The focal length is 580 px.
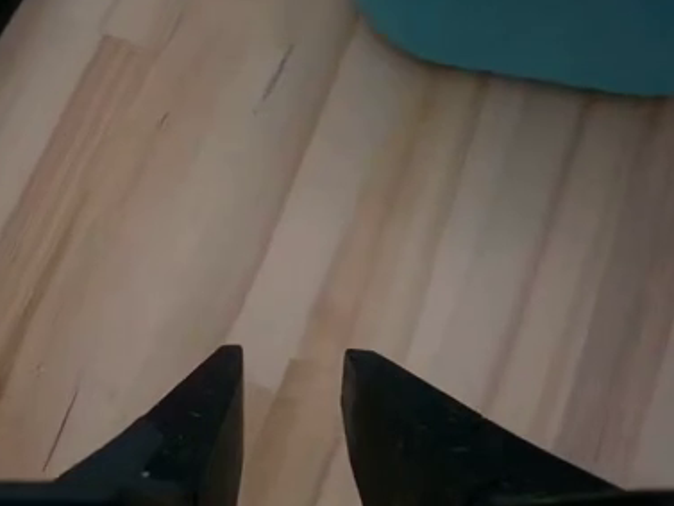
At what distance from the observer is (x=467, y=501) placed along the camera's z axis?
0.062 metres

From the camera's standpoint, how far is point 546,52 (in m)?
0.213

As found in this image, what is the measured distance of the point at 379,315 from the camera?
0.205 meters

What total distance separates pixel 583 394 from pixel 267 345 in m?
0.108

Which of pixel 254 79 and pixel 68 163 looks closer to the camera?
pixel 68 163

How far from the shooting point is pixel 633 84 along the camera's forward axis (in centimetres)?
22.8

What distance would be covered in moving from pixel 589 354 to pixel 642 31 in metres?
0.105

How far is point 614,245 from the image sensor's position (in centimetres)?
22.5

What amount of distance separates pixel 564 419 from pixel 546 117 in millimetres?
112

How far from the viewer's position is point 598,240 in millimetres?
225

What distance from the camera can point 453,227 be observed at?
218 mm

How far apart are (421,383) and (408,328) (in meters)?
0.115

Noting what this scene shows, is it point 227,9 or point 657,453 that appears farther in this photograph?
point 227,9

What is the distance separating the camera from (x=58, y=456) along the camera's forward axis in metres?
0.176

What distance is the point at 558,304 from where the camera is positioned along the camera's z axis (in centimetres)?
21.6

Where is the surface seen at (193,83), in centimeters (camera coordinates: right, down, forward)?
(-5.6, -6.6, 22.1)

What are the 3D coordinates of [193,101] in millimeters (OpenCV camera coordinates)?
(-55, -58, 219)

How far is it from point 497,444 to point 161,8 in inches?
8.59

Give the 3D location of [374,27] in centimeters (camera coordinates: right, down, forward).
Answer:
(1.4, -8.8, 23.5)

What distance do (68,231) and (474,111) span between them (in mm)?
159
